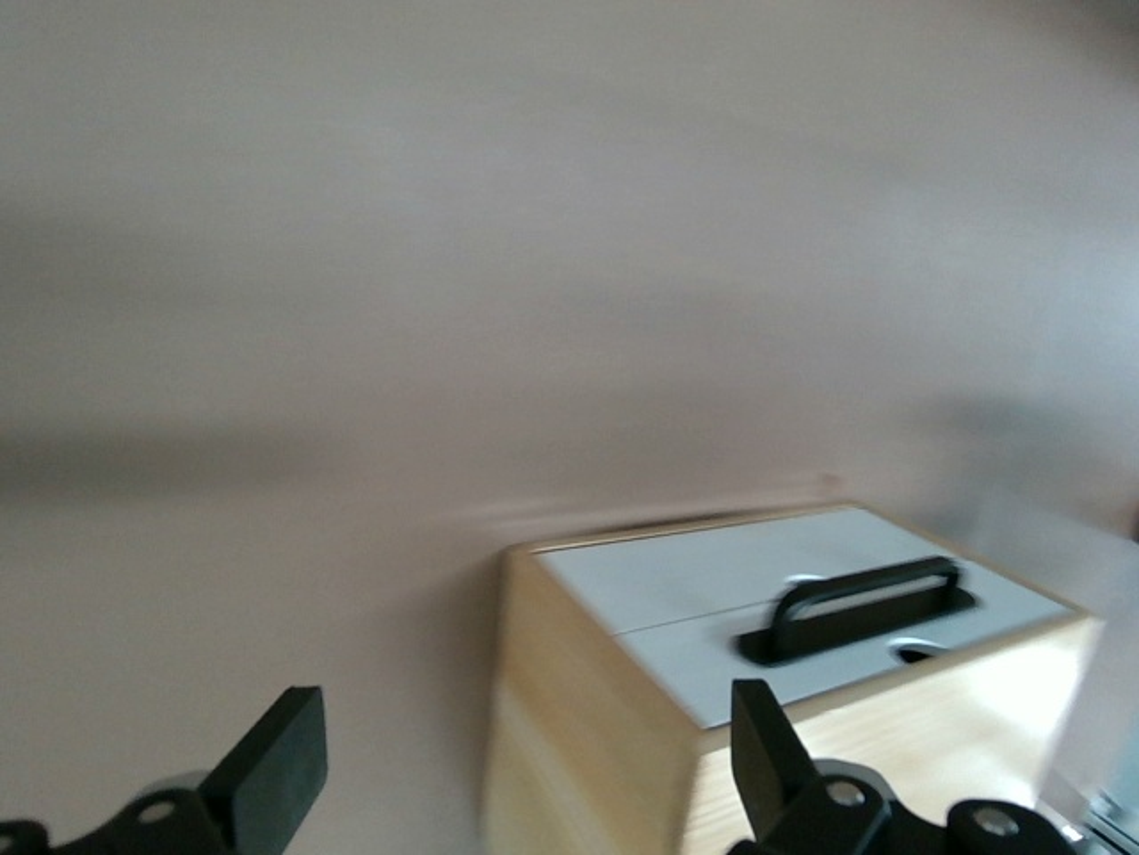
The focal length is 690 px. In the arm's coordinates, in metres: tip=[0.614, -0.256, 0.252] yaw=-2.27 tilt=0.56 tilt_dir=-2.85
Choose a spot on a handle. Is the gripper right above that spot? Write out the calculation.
Handle: pixel (789, 640)
Going straight down, the gripper lands at: (337, 396)
Gap right in the image ≈ 0.185 m
Gap up in the image ≈ -0.119 m
Image right, in the arm's axes = (cos(yaw), sin(yaw)) = (cos(-2.27), sin(-2.27)) = (-0.644, -0.765)
Image up, in the arm's axes = (-sin(yaw), cos(yaw)) = (0.765, -0.644)
Move = gap right × image right + gap up × image up = 0.185 × (-0.644, -0.765) + (-0.119) × (0.765, -0.644) = (-0.210, -0.065) m
Goal = tip + move = (0.614, -0.256) + (-0.210, -0.065) = (0.404, -0.321) m
Distance to move = √((-0.210)² + (-0.065)²) = 0.220 m
Lined up (within 0.02 m)? 0.220 ≥ 0.02, so no
